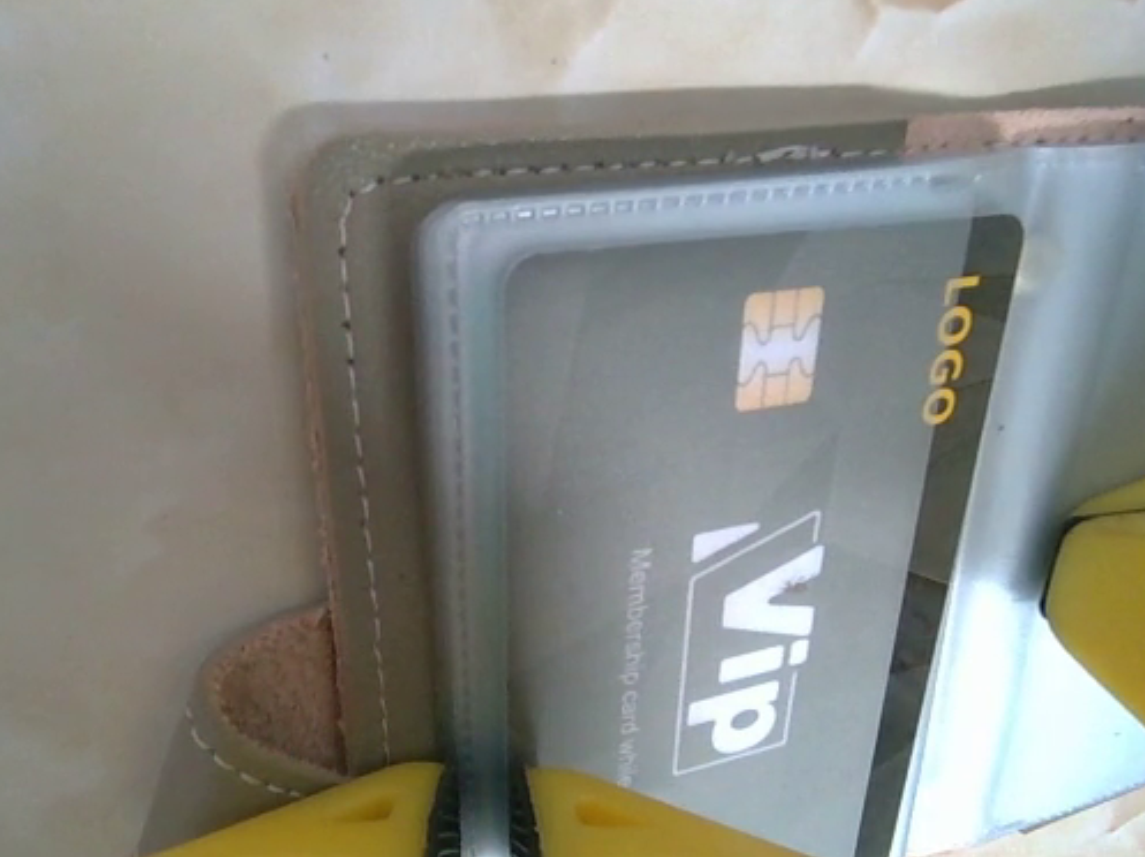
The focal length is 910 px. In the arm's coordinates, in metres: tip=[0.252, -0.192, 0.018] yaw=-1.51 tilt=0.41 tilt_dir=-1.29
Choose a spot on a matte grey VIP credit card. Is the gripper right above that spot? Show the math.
Matte grey VIP credit card: pixel (747, 586)
Where the gripper would land: (485, 808)
Error right in the image ≈ 0.026 m
Error up in the image ≈ 0.022 m
Image right, in the arm's axes = (cos(yaw), sin(yaw)) = (cos(-1.51), sin(-1.51)) = (0.061, -0.998)
Image up, in the arm's axes = (-sin(yaw), cos(yaw)) = (0.998, 0.061)
Move = error right × image right + error up × image up = 0.026 × (0.061, -0.998) + 0.022 × (0.998, 0.061) = (0.024, -0.025) m
New position = tip + move = (0.252, -0.192) + (0.024, -0.025) = (0.276, -0.217) m
Length of the move = √(0.024² + (-0.025)²) = 0.035 m
Lined up (within 0.02 m)? 0.035 ≥ 0.02, so no
